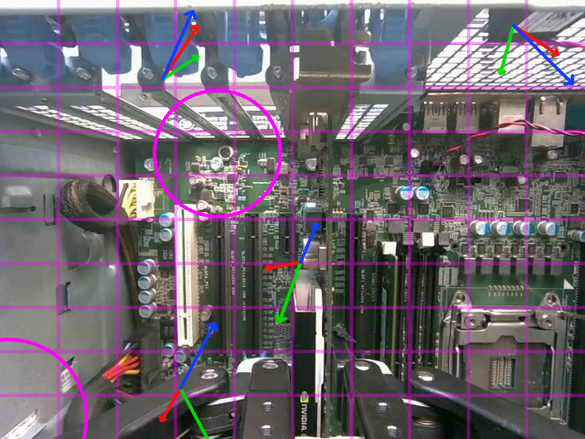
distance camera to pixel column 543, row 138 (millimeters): 185
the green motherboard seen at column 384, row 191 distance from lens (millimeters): 219
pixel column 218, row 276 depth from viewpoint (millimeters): 226
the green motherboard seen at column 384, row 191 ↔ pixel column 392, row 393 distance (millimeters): 146
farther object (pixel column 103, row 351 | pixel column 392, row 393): pixel column 103, row 351
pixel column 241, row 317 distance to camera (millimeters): 229
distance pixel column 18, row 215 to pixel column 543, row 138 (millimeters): 248
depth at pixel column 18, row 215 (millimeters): 144
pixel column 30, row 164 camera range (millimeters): 149
